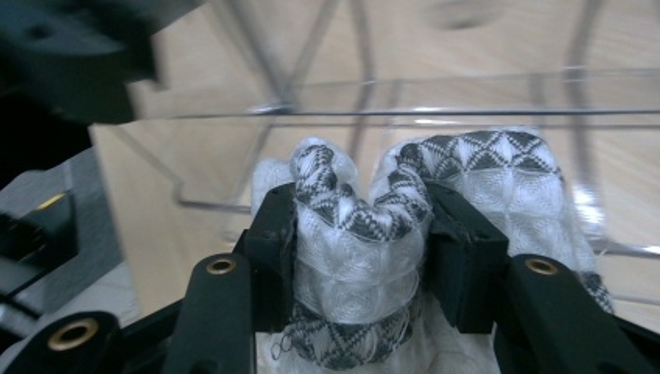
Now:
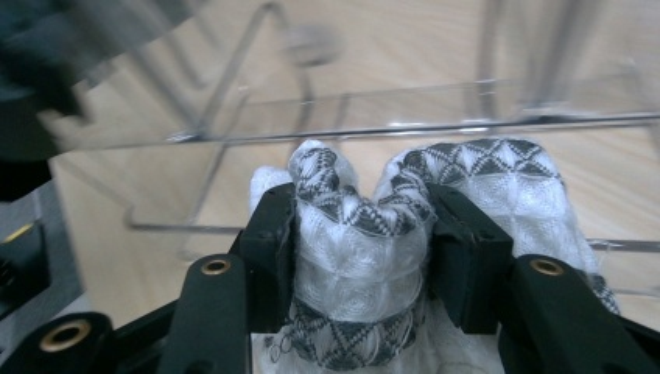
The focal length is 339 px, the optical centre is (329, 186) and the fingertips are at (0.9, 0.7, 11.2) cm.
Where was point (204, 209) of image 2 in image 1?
[248, 189]
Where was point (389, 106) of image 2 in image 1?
[443, 93]
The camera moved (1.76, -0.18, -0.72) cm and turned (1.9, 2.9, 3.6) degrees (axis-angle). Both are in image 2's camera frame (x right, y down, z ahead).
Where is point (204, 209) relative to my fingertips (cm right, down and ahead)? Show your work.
Same point in image 1: (248, 189)
Lens distortion: small
With the camera's turn undone = (248, 189) rotated by (-1.9, -2.9, -3.6) degrees = (230, 206)
Shift in x = 230 - 204 = 26 px
Pixels from centre = 230 - 329 = -99 px
Depth = (focal length * move right - pixels from centre * move ahead) / shift = (339 * 1.76 - (-99) * (-0.72)) / 26 = (596.64 - 71.28) / 26 = 525.36 / 26 = 20.2 cm
Right of the camera = (x - centre x) * depth / focal length = (204 - 329) * 20.2 / 339 = -7.4 cm
Down from the camera = (y - centre y) * depth / focal length = (209 - 186) * 20.2 / 339 = 1.4 cm
Offset = (right, down, depth) - fingertips = (-7.4, 1.4, 20.2) - (0.9, 0.7, 11.2) = (-8.3, 0.7, 9.0) cm
Between the fingers? no
